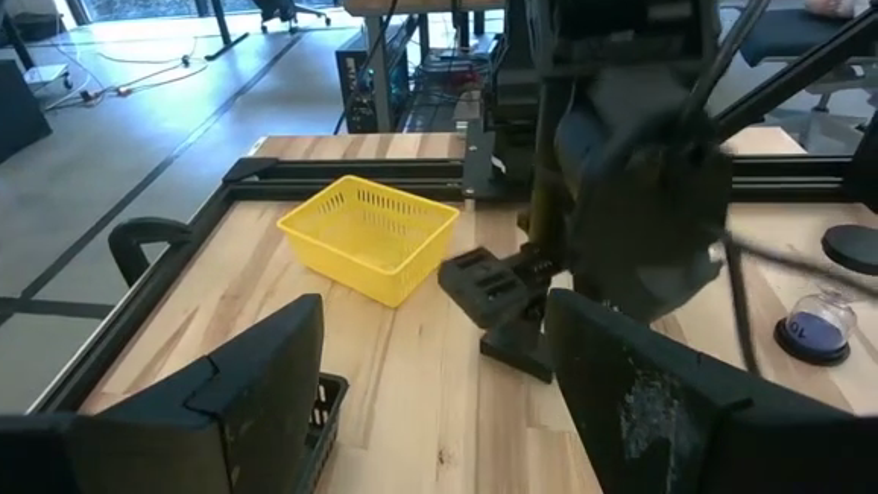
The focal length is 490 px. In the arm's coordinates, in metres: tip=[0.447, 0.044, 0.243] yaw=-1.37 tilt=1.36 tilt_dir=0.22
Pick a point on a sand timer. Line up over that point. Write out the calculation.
Sand timer: at (811, 333)
Spot straight below the gripper: below the image
Gap right in the image ~ 0.281 m
Gap up in the image ~ 0.187 m
Image right, in the arm's axes = (cos(yaw), sin(yaw)) = (cos(-1.37), sin(-1.37)) = (0.199, -0.980)
Image up, in the arm's axes = (-sin(yaw), cos(yaw)) = (0.980, 0.199)
Move = gap right * image right + gap up * image up = 0.281 * (0.199, -0.980) + 0.187 * (0.980, 0.199) = (0.239, -0.238) m
Goal = tip + move = (0.447, 0.044) + (0.239, -0.238) = (0.686, -0.194) m
Length of the move = sqrt(0.239**2 + (-0.238)**2) = 0.337 m
Lined up before moving (within 0.02 m)? 0.337 >= 0.02, so no
